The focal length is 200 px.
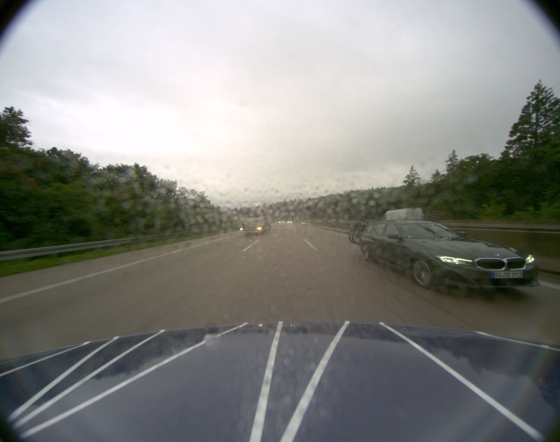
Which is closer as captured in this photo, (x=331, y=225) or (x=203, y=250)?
(x=203, y=250)

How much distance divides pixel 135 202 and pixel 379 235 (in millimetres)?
20076

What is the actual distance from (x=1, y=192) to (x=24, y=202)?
1.59m

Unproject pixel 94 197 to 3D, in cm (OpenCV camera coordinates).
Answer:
(-1338, -184, 1413)

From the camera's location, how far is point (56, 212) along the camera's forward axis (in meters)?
11.5

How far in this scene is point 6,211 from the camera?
9.64m

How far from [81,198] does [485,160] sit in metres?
72.3

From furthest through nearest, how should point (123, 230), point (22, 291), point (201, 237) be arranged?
point (201, 237) → point (123, 230) → point (22, 291)

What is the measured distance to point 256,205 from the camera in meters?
21.9

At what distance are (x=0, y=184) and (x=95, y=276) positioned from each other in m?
8.44

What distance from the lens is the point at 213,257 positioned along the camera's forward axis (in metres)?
9.31

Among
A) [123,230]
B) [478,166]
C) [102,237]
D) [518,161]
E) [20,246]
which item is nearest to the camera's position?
[20,246]

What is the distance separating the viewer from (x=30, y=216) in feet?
35.1

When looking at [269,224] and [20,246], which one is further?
[269,224]

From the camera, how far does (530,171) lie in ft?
149

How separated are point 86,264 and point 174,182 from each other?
61976 mm

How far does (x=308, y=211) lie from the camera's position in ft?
217

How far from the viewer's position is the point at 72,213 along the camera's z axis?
11596 millimetres

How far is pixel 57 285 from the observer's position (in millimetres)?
5659

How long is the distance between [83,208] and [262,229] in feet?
47.1

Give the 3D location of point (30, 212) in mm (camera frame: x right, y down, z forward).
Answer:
(-13615, -563, 10686)

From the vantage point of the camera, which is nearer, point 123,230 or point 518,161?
point 123,230

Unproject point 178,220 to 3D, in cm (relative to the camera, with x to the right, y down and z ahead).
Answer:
(-1265, -27, 2429)
